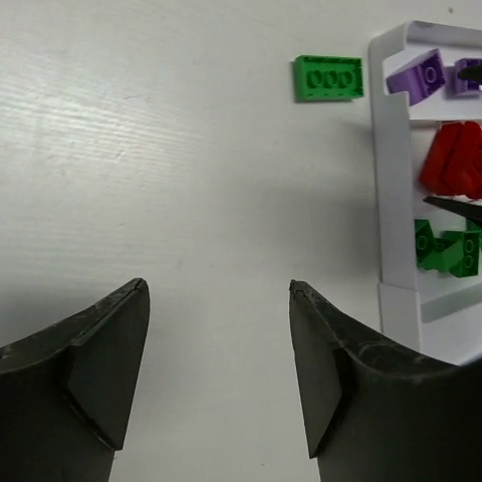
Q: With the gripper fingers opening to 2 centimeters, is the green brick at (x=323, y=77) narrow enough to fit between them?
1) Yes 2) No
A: 2
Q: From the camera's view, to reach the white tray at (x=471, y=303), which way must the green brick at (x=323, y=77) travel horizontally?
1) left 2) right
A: 2
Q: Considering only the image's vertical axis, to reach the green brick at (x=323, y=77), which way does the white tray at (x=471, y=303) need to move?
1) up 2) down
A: 1
